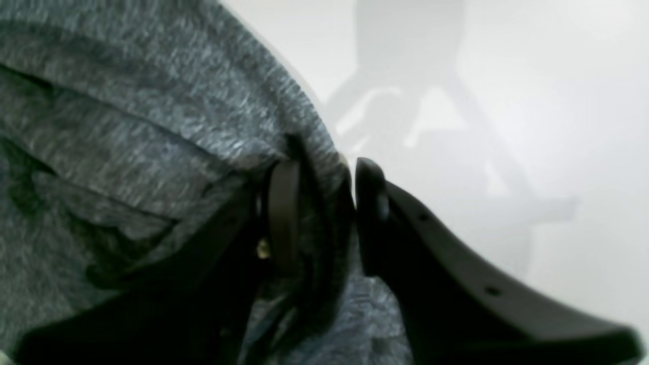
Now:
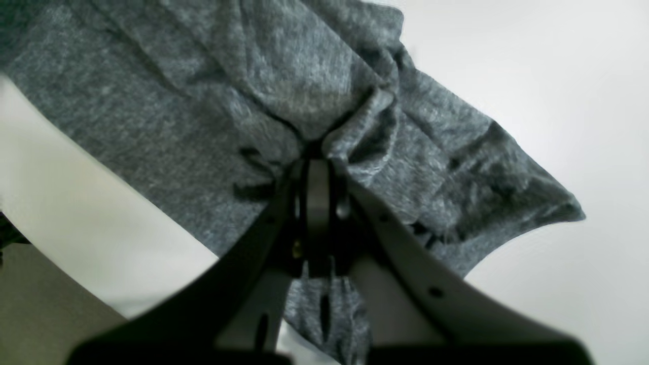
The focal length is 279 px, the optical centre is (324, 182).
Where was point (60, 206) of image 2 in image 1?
out of view
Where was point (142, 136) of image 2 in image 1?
out of view
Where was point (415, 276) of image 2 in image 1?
on the gripper
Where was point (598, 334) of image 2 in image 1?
out of view
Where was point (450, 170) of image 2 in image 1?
out of view
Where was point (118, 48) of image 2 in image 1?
out of view
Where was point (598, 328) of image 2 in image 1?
out of view
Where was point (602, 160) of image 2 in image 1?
out of view
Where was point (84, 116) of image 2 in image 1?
out of view
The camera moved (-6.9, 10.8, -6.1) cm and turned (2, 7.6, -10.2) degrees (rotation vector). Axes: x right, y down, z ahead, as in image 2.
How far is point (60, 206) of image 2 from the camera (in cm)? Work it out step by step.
Match in image 1: out of view, so can't triangulate
Depth by eye: about 17.5 cm
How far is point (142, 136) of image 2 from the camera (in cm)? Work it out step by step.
Match in image 1: out of view, so can't triangulate
Depth by eye: about 15.4 cm
